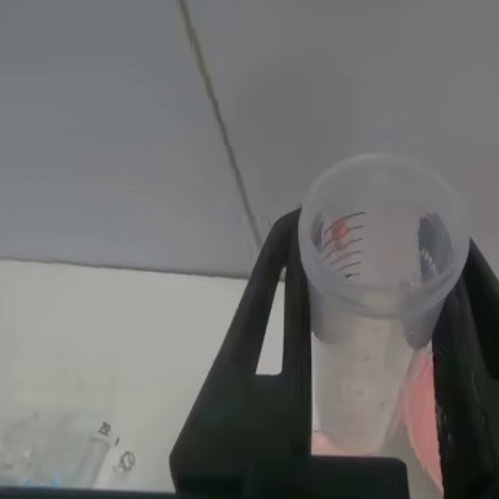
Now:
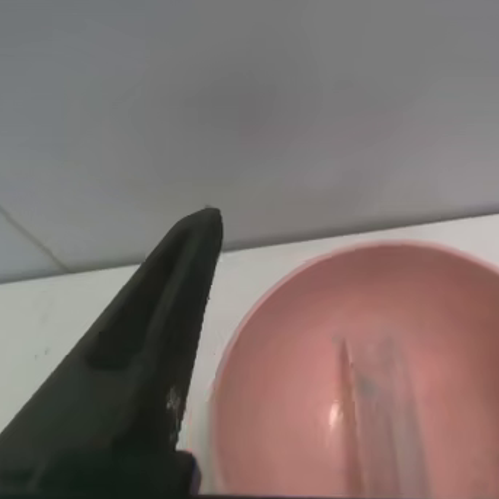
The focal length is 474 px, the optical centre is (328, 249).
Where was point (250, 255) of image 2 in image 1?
hidden
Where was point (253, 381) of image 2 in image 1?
[419, 384]
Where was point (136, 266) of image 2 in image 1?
[321, 288]
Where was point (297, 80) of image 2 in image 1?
[478, 207]
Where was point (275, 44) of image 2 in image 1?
[474, 188]
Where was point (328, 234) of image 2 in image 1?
hidden
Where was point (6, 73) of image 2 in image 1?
[313, 174]
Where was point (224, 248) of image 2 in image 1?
[384, 288]
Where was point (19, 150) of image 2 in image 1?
[292, 210]
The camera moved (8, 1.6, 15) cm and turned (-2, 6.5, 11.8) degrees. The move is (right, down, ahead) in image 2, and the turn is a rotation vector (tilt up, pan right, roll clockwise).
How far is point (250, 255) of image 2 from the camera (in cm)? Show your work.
Match in image 1: hidden, so can't triangulate
Depth ~ 32.3 cm
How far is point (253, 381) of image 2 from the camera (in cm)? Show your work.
Match in image 1: (419, 384)
Lens distortion: small
With the camera's turn undone = (419, 384) rotated by (2, -6.5, -11.8) degrees = (387, 349)
Parallax in x = 387 - 253 = 134 px
Pixels from centre = 387 - 328 = 59 px
Depth = (focal length * move right - pixels from centre * move ahead) / parallax = (474 * 8 - 59 * 15) / 134 = (3792 - 885) / 134 = 2907 / 134 = 21.7 cm
